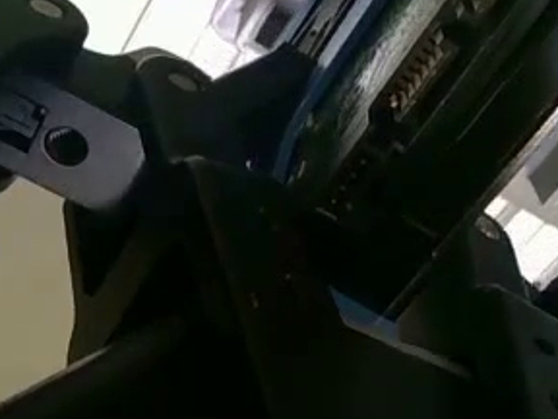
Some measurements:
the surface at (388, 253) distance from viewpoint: 4.4in
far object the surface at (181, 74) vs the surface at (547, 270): the surface at (547, 270)
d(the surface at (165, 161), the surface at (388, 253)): 1.4in
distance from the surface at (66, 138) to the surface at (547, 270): 11.8in
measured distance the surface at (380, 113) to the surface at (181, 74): 1.3in
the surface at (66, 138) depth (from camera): 4.2in
